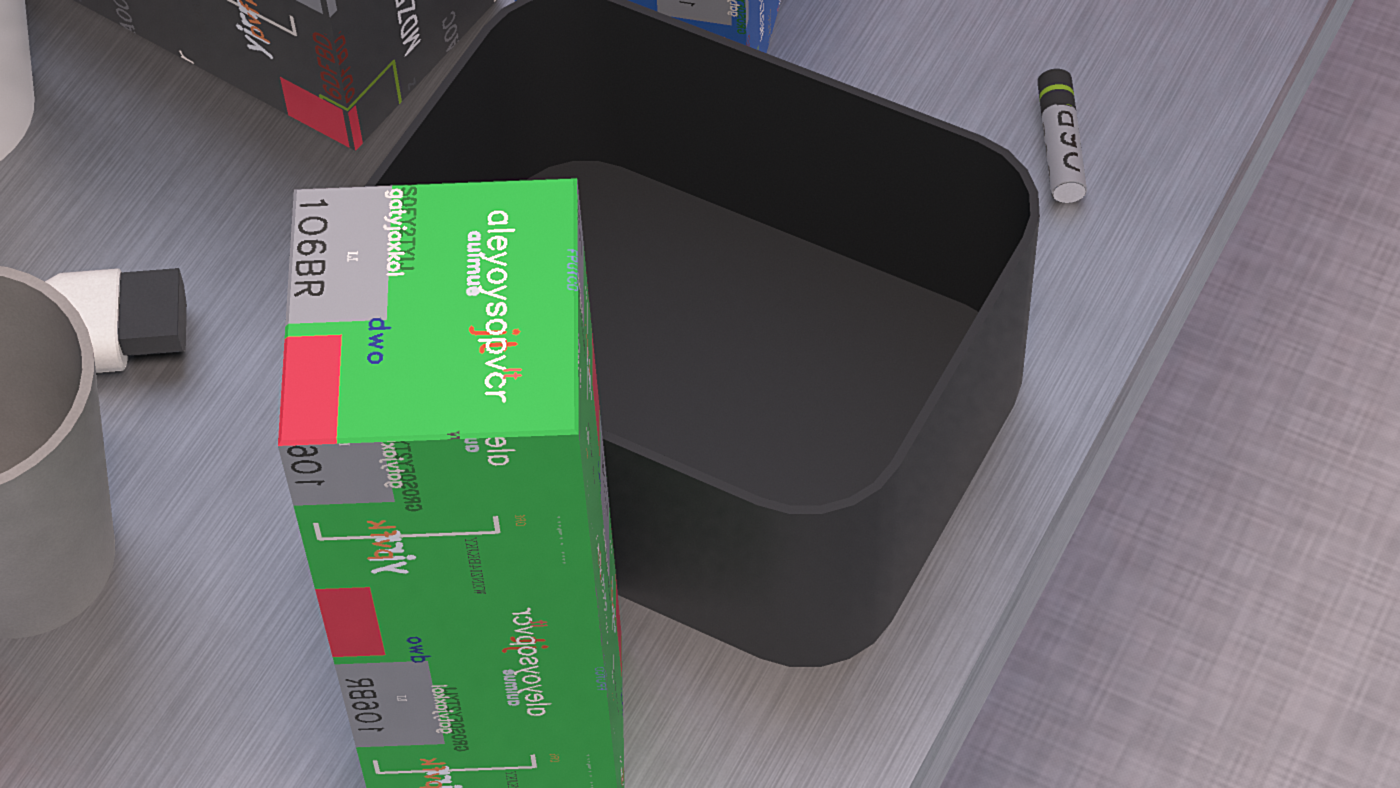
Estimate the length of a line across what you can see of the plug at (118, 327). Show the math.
Actual size ≈ 2.9 cm
Edges: (114, 269), (122, 370)
Size in the image = √((122 − 114)² + (370 − 269)²) = 101 px
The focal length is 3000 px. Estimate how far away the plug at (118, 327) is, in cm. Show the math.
Depth = focal length × actual size ÷ size in the image = 3000 × 2.9 ÷ 101 = 86.1 cm
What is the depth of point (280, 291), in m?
0.88
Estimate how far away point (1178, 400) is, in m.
1.90
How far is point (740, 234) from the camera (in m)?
0.88
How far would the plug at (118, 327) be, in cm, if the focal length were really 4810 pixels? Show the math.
Depth = focal length × actual size ÷ size in the image = 4810 × 2.9 ÷ 101 = 138.1 cm
